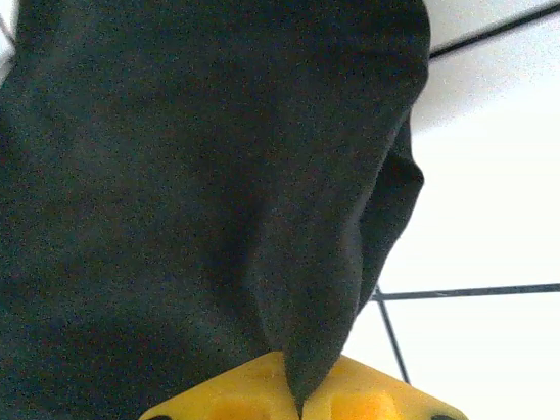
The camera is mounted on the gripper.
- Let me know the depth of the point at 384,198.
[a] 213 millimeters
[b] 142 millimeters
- [b] 142 millimeters
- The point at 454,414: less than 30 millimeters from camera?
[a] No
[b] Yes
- [a] No
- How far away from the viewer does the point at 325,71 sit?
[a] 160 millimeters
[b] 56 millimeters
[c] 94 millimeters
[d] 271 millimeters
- [a] 160 millimeters
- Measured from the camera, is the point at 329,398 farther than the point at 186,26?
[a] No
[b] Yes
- [a] No
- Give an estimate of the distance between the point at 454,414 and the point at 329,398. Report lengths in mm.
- 20 millimeters
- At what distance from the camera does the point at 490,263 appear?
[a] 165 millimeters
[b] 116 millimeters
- [a] 165 millimeters
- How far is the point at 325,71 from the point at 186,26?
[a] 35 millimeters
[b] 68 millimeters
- [b] 68 millimeters
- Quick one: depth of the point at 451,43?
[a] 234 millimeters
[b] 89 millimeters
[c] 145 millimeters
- [c] 145 millimeters
